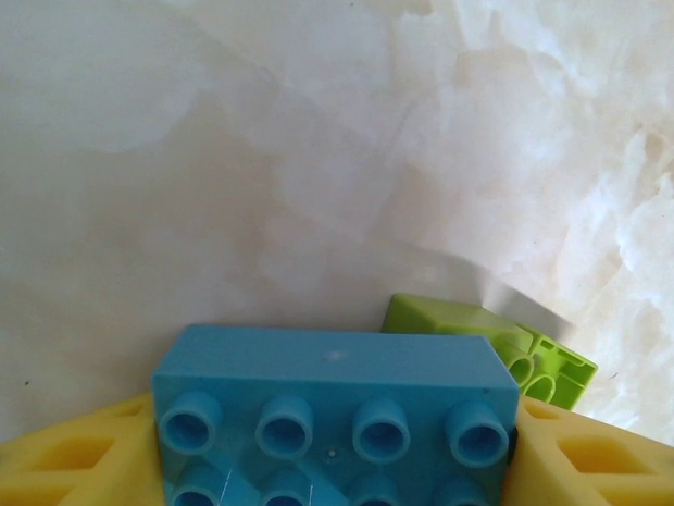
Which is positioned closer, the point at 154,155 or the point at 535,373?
the point at 154,155

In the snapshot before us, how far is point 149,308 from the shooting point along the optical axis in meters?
0.086

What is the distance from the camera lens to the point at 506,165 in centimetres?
11.3

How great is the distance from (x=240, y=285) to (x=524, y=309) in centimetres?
8.7

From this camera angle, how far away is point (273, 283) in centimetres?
9.5

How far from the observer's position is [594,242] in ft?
0.443

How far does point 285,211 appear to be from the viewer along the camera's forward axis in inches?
3.62

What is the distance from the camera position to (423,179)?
0.104 meters

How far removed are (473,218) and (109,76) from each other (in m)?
0.088

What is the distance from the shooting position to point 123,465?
61 mm

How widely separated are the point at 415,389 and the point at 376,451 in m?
0.012

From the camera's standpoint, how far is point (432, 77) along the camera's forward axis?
0.097 metres

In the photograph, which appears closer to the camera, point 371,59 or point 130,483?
point 130,483

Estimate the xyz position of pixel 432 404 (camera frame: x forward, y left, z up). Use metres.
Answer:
(0.074, -0.016, -0.026)

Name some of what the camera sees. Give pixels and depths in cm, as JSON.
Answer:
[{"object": "light green plastic brick", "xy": [459, 316], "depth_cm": 10.5}, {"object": "blue eight-stud plastic brick", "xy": [332, 375], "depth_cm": 7.4}]

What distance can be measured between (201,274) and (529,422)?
6.9 centimetres

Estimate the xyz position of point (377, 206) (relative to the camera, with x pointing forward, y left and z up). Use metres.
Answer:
(0.101, -0.010, 0.011)

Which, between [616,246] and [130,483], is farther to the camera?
[616,246]
